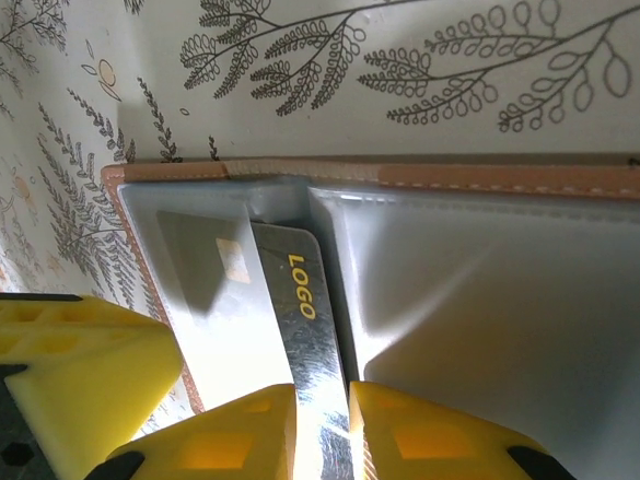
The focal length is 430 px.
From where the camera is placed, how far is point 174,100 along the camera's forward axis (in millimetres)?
106

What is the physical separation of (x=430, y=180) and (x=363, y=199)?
0.01m

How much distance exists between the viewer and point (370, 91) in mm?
73

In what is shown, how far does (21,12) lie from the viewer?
0.442ft

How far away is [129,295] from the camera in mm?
182

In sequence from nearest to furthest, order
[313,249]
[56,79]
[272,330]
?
[313,249] → [272,330] → [56,79]

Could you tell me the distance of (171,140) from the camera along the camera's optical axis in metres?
0.12

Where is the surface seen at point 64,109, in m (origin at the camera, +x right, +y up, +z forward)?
(-0.088, 0.045, 0.145)

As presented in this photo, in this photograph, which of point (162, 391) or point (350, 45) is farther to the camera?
point (162, 391)

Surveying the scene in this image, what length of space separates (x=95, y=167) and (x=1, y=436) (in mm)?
90

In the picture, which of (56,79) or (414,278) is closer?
(414,278)

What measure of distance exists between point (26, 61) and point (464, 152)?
0.16 metres

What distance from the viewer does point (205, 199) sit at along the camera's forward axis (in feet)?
0.34

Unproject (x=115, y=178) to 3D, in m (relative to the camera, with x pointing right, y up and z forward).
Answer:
(-0.066, 0.020, 0.137)

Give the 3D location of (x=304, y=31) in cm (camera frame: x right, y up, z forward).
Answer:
(-0.3, 3.7, 7.6)

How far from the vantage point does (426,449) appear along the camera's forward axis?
70 mm

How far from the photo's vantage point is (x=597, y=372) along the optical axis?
66 mm

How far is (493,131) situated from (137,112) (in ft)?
0.32

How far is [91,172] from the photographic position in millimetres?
154

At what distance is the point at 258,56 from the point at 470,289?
0.06 metres

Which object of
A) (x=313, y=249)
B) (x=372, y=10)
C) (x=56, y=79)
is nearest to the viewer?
(x=372, y=10)

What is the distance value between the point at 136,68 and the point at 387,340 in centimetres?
9.3

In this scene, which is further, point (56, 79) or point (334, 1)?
point (56, 79)
